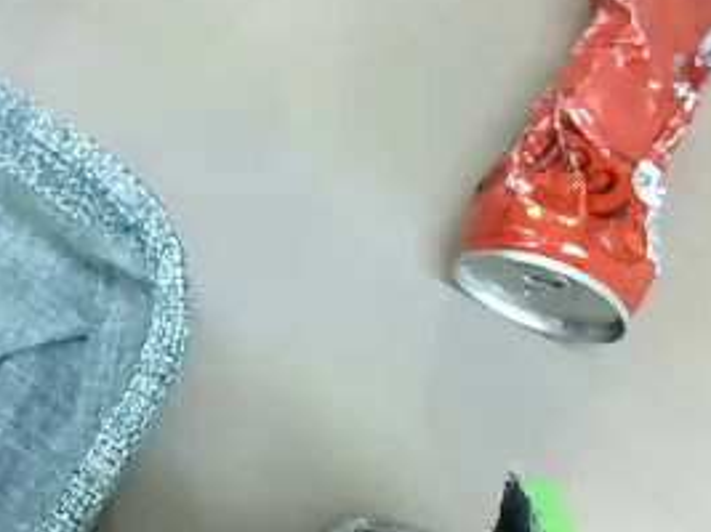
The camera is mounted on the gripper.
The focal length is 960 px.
How far away from the viewer does the crushed red can near (600, 134) sit?
Answer:
10.3 in
Please give distance of the crushed red can near (600, 134) from the surface at (185, 67).
Answer:
4.6 in
I want the one farther from the camera, the surface at (158, 384) or the surface at (296, 461).
Answer:
The surface at (296, 461)
i need the depth for the surface at (485, 51)
Answer:
11.6 in
Does the surface at (227, 14) fall at a range of less than 5.5 in from the camera? Yes or no?
Answer:
No
